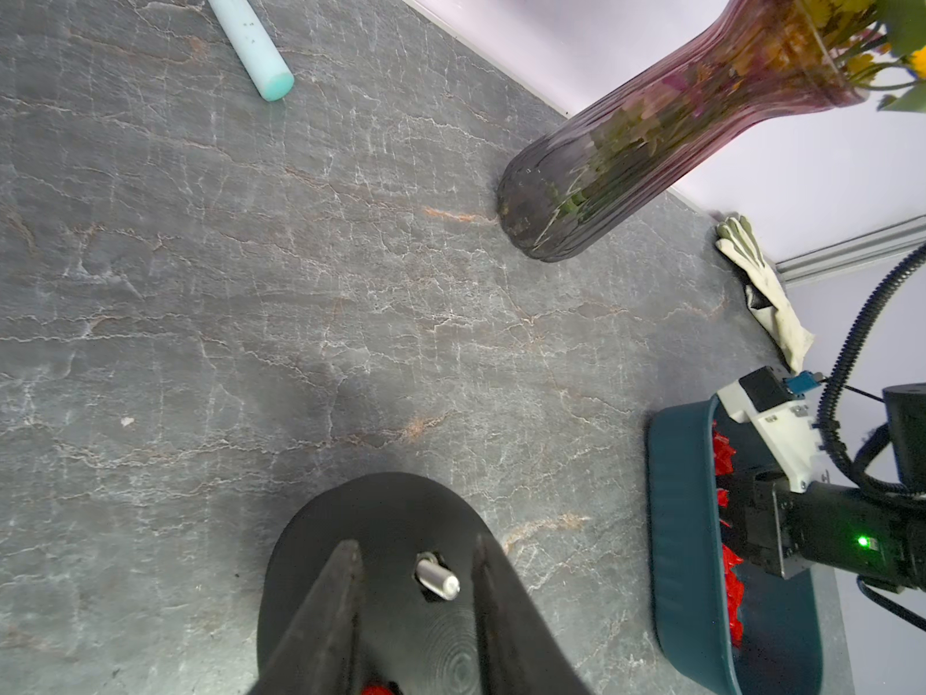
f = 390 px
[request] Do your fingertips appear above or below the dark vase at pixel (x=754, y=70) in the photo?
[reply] below
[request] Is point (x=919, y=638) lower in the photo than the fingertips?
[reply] yes
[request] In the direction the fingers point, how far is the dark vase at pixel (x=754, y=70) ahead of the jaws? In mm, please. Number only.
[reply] 189
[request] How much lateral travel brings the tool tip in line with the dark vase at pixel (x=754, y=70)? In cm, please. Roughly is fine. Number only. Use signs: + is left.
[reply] -19
